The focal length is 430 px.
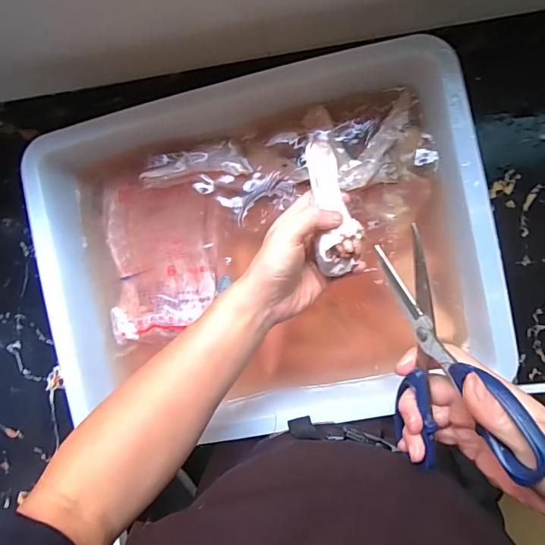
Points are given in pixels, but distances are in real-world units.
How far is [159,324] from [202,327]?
184mm

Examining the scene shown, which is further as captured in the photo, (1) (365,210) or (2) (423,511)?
(1) (365,210)

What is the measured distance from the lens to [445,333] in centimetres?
52.5

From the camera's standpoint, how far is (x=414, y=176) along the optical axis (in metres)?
0.50

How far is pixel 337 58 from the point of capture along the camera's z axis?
475mm

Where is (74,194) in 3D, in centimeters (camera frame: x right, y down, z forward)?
(-24.1, -9.5, 52.9)

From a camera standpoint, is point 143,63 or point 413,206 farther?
point 143,63

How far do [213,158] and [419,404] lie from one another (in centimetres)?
35.8

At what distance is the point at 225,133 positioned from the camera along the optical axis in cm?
52.1

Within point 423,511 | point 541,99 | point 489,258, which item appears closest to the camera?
point 423,511

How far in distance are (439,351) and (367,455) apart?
0.11 meters

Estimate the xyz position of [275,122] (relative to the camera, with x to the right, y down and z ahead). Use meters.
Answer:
(0.004, -0.177, 0.513)

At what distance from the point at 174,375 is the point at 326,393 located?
219 millimetres

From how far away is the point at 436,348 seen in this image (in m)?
0.30

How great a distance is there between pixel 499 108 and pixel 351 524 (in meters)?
0.54

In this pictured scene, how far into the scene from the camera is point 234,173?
1.715ft

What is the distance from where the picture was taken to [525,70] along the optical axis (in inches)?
21.98

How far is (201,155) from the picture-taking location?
0.52 metres

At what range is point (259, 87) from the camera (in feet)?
1.62

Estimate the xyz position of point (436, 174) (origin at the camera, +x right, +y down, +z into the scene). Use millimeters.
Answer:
(186, -111, 491)

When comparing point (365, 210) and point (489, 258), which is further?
point (365, 210)

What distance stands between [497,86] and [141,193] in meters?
0.48

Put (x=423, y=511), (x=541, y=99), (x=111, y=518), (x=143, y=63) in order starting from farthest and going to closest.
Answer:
(x=143, y=63) > (x=541, y=99) > (x=111, y=518) > (x=423, y=511)
